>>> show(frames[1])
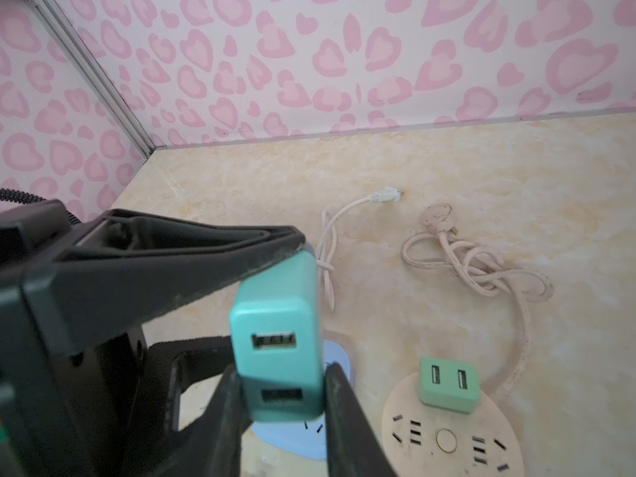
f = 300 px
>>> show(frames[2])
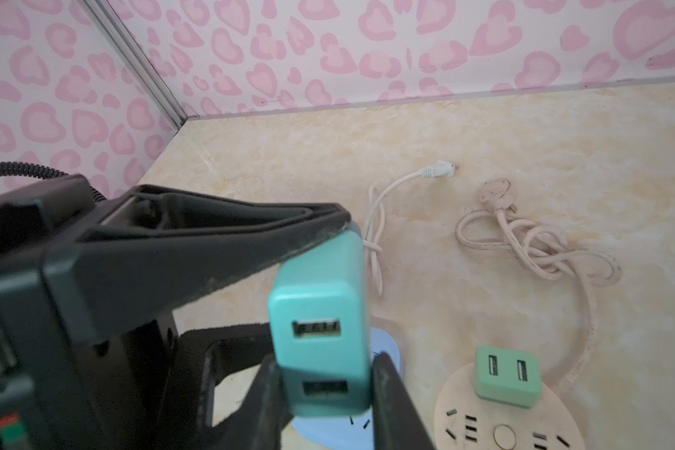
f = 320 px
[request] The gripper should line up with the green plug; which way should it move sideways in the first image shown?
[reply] Right
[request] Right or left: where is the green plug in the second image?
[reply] Right
